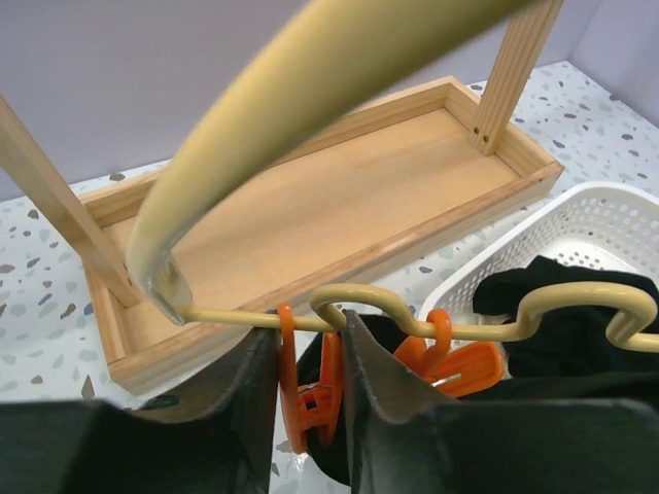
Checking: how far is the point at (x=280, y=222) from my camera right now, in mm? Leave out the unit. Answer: 507
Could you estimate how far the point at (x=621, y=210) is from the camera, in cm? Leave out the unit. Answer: 46.4
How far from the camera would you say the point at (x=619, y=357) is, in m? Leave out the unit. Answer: 0.334
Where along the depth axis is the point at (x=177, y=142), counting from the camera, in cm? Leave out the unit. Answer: 56.3
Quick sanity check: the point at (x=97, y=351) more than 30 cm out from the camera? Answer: yes
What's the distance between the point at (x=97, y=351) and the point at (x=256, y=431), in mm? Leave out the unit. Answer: 399
